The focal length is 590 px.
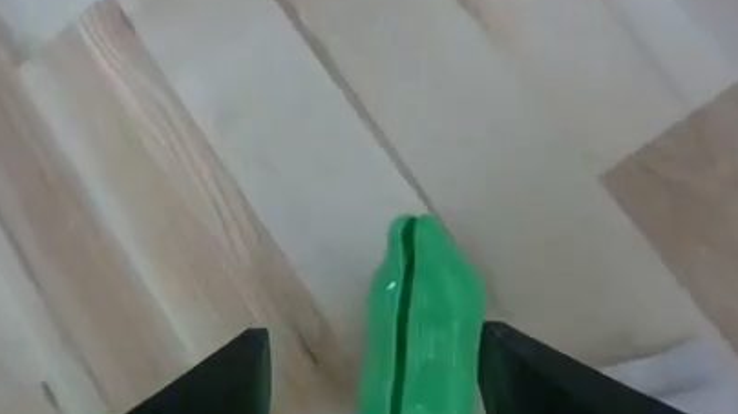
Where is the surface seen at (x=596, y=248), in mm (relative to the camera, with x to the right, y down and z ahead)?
(63, 12, 171)

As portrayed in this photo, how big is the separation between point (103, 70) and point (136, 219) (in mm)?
54

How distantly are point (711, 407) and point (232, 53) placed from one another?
16.9 cm

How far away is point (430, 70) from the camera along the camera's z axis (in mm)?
184

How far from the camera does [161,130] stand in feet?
0.635

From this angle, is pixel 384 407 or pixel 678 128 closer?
pixel 384 407

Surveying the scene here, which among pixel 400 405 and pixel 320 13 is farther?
pixel 320 13

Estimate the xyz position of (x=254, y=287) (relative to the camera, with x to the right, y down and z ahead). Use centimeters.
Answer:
(-3.6, 2.5, 18.2)

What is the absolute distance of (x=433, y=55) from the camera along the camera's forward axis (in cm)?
18.5

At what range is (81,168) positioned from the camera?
0.196 m

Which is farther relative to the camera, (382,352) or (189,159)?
(189,159)

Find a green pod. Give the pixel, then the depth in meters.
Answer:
(411, 393), 0.145 meters

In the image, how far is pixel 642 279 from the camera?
6.63 inches

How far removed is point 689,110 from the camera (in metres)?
0.173

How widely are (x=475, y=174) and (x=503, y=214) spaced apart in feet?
0.047

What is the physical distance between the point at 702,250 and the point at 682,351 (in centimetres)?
2.8

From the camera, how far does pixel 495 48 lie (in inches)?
7.19

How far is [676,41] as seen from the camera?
6.94 inches
